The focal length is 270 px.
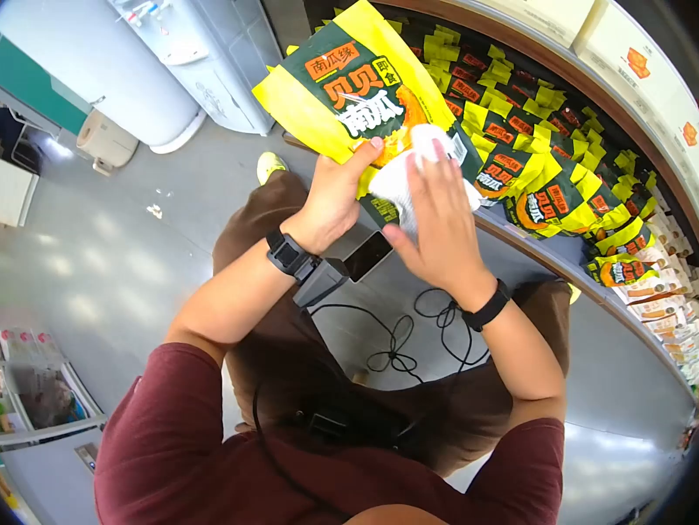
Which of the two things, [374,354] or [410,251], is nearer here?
[410,251]

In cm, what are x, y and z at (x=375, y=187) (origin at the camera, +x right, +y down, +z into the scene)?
(2.9, -8.1, 28.3)

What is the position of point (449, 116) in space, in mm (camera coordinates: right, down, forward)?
(127, -177, 279)

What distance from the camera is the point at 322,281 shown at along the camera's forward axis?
0.967ft

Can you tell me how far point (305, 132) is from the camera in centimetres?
27.2

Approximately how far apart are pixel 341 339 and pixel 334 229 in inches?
20.61

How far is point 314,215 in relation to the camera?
28.4 cm

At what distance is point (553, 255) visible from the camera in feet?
1.98

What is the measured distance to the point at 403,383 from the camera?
700 mm

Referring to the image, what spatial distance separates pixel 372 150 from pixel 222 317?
25.1 cm

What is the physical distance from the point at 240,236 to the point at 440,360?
646mm

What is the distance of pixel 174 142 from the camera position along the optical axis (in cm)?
87.0

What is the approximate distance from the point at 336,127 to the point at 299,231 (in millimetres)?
123

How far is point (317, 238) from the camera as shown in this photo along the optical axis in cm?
29.8

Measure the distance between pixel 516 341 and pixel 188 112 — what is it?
4.195ft

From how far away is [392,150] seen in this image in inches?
10.97

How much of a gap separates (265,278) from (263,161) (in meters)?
0.63

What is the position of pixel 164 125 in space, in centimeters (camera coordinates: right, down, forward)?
(-81.1, -60.4, 86.3)

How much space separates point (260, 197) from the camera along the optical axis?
0.52m
